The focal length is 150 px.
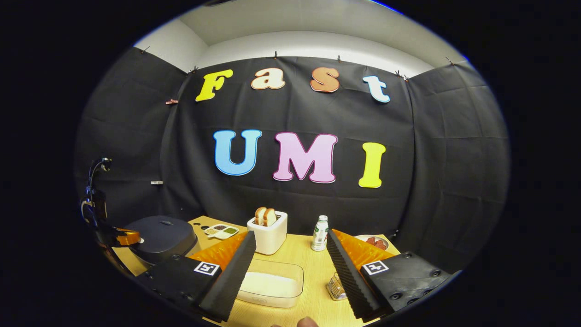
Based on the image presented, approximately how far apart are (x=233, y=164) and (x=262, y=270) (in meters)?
0.690

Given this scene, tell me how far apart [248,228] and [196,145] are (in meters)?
0.718

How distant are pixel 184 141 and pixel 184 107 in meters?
0.325

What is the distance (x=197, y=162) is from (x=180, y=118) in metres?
0.439

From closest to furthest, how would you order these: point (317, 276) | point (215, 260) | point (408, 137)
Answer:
point (215, 260), point (317, 276), point (408, 137)

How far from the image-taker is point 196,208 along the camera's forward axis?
83.8 cm

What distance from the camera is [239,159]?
0.870m

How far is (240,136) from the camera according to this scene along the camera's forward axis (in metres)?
0.877

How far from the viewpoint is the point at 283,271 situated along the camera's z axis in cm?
40.9

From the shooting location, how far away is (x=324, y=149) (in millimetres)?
857

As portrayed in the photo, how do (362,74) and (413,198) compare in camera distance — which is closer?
(413,198)

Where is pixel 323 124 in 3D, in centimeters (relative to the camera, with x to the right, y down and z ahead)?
(20.3, -27.3, 86.5)

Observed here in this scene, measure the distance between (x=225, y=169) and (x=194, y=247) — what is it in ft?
2.058

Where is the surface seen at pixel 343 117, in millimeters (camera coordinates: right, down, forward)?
(338, -336, 864)

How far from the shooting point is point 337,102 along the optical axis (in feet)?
2.856

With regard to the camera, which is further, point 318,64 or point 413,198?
point 318,64

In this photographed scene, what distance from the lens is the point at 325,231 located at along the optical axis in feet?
1.869

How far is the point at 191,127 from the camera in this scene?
0.857m

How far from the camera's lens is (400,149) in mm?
832

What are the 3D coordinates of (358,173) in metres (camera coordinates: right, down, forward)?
(0.415, 0.069, 0.839)

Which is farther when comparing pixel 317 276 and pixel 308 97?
pixel 308 97

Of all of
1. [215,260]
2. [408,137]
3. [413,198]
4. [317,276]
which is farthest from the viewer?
[408,137]

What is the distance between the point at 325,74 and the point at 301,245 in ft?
4.112
